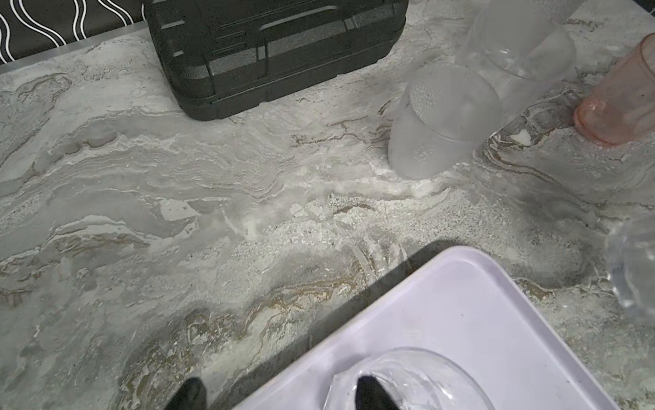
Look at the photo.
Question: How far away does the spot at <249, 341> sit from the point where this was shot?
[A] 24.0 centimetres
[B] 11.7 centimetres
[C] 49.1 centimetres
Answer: [A]

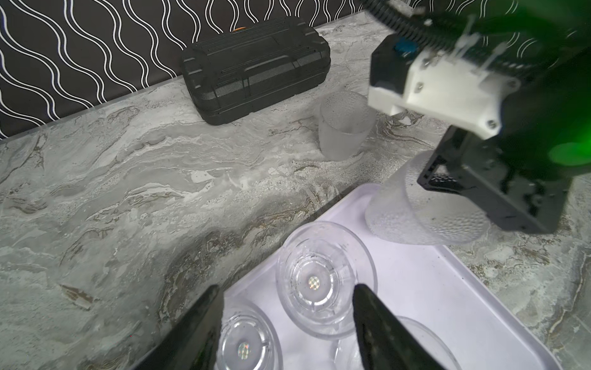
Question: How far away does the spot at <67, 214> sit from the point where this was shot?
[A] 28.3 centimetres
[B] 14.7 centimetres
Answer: [A]

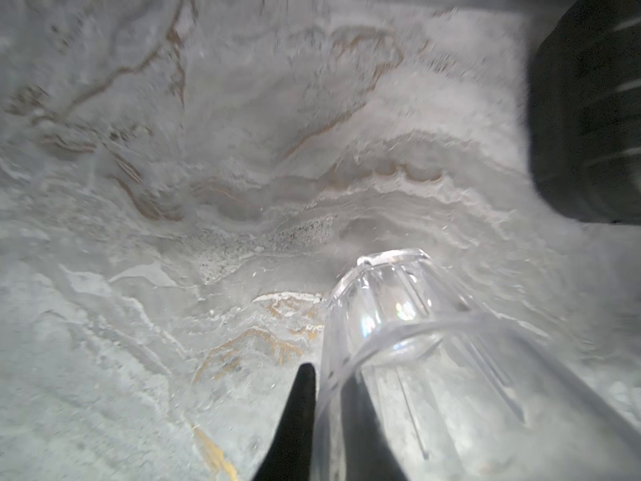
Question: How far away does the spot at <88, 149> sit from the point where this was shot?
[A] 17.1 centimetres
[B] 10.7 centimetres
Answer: [A]

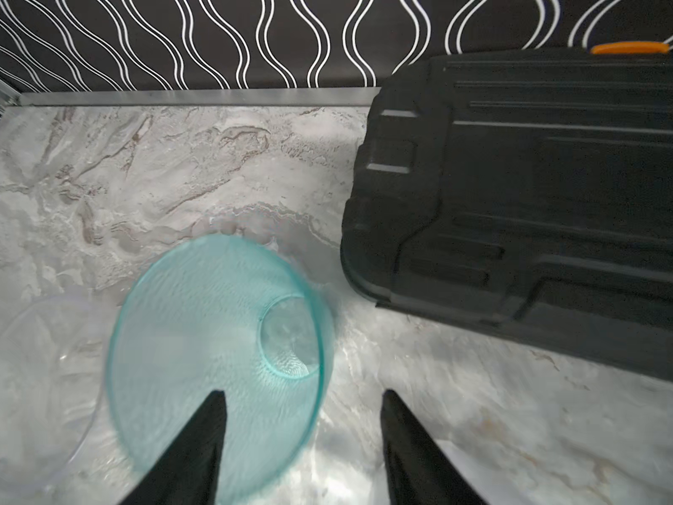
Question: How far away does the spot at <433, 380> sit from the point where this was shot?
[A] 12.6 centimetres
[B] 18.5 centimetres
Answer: [B]

